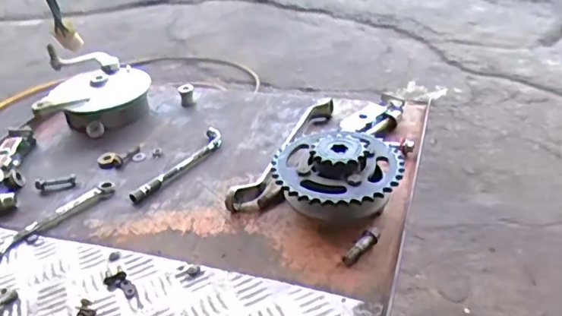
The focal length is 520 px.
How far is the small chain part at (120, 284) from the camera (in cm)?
51.1
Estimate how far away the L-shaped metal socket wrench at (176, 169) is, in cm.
68.5
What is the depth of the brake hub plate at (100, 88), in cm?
82.6
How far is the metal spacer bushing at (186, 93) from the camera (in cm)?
84.2
